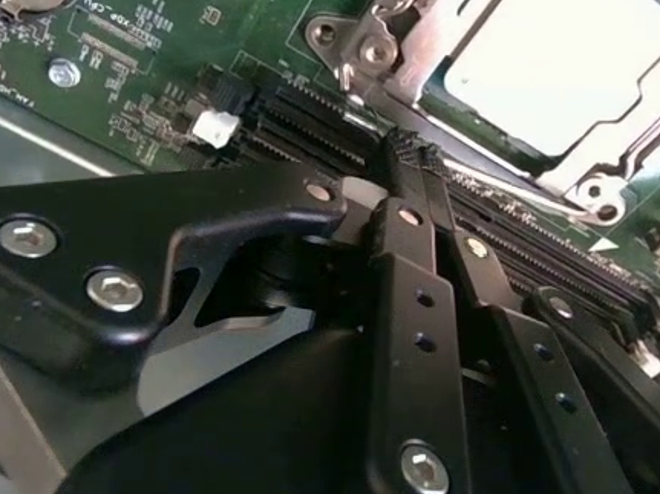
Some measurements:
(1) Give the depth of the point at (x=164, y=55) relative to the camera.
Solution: I'd say 15.4 centimetres.
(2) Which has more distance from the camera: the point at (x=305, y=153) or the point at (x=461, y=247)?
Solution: Looks like the point at (x=305, y=153).
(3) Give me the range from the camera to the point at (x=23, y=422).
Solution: The camera is 6.6 centimetres from the point at (x=23, y=422).
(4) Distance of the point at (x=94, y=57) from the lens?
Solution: I'd say 15.6 centimetres.
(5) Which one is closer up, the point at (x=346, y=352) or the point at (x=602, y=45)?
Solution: The point at (x=346, y=352) is closer.
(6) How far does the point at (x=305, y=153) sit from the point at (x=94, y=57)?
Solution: They're about 5.9 centimetres apart.
